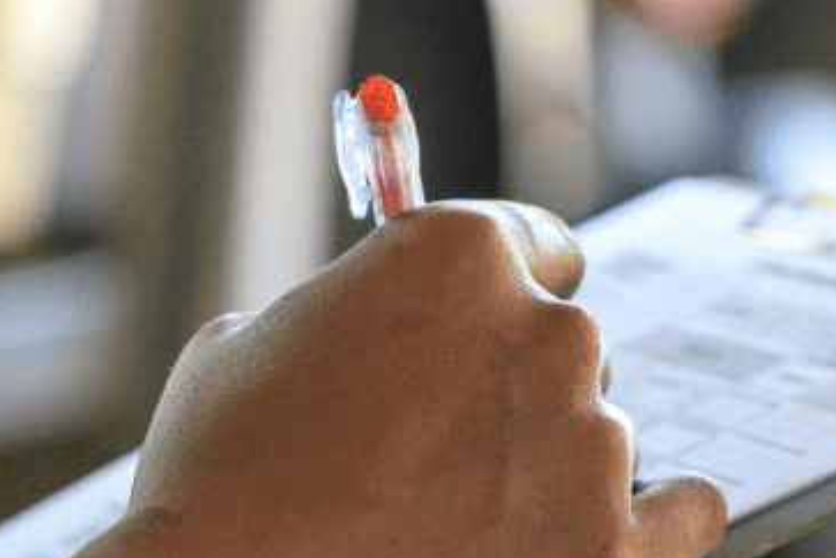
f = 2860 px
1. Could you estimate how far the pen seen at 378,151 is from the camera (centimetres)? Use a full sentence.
The pen seen at 378,151 lies at roughly 50.0 cm from the camera.
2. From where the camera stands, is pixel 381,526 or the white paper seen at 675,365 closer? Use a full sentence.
Comparing how far pixel 381,526 and the white paper seen at 675,365 are from the camera, the nearer is pixel 381,526.
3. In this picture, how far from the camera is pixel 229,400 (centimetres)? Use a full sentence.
The camera sees pixel 229,400 at a depth of 47.1 cm.
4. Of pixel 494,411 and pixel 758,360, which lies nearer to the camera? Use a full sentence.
Weighing pixel 494,411 against pixel 758,360 for camera distance, the nearer is pixel 494,411.
